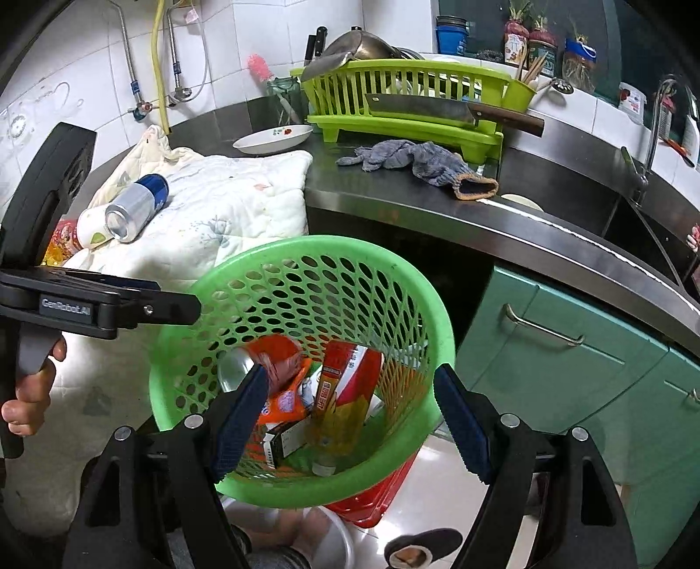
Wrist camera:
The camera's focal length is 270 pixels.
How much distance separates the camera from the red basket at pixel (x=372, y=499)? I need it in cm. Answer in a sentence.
Seen from the camera, the red basket at pixel (x=372, y=499) lies at a depth of 31.2 cm.
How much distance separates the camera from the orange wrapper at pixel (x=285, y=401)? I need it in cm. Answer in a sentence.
Seen from the camera, the orange wrapper at pixel (x=285, y=401) lies at a depth of 30.2 cm.
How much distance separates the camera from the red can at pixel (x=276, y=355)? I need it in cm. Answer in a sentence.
Seen from the camera, the red can at pixel (x=276, y=355) lies at a depth of 30.2 cm.
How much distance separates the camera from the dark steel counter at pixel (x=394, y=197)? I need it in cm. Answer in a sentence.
Seen from the camera, the dark steel counter at pixel (x=394, y=197) lies at a depth of 30.3 cm.
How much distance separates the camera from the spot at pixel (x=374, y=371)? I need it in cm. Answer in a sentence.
Seen from the camera, the spot at pixel (x=374, y=371) lies at a depth of 31.8 cm.
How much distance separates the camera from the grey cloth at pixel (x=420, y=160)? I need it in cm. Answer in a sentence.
Seen from the camera, the grey cloth at pixel (x=420, y=160) lies at a depth of 30.7 cm.
